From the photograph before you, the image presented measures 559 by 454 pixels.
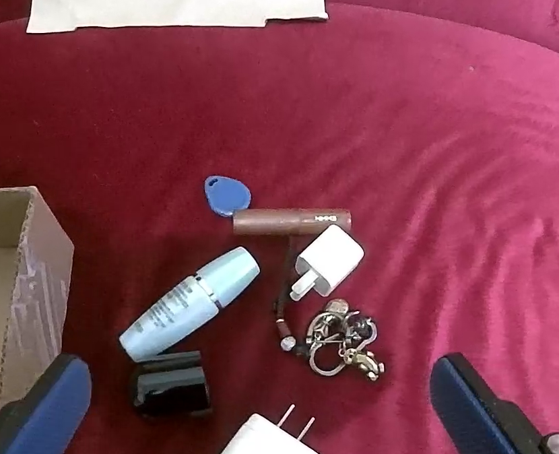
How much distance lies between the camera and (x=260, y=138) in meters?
0.299

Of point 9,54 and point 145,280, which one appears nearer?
point 145,280

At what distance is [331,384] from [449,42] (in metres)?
0.372

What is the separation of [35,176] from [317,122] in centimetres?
21.7

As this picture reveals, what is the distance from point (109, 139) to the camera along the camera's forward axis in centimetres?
28.7

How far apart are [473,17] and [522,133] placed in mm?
193

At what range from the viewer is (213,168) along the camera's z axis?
0.930ft

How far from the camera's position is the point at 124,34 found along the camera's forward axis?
347 mm

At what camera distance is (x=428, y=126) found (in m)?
0.325

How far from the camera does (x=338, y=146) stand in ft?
0.994

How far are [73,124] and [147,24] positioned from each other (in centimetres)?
13.6

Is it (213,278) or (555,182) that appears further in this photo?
(555,182)

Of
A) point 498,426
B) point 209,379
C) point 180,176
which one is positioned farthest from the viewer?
point 180,176

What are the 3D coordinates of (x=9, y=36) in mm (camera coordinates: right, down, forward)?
(-287, -208, 342)

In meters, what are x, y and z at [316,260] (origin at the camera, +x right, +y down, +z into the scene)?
(0.021, 0.019, 0.235)

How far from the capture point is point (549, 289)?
27.7 centimetres

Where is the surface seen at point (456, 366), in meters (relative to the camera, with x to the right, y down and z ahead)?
(0.047, 0.037, 0.099)

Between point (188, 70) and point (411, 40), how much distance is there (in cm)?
23.0

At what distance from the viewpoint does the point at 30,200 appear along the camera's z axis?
0.600 feet

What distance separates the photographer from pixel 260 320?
0.788ft

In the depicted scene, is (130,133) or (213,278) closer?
(213,278)

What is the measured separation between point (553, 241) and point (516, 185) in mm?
58

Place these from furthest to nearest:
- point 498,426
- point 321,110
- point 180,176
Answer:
point 321,110 > point 180,176 > point 498,426
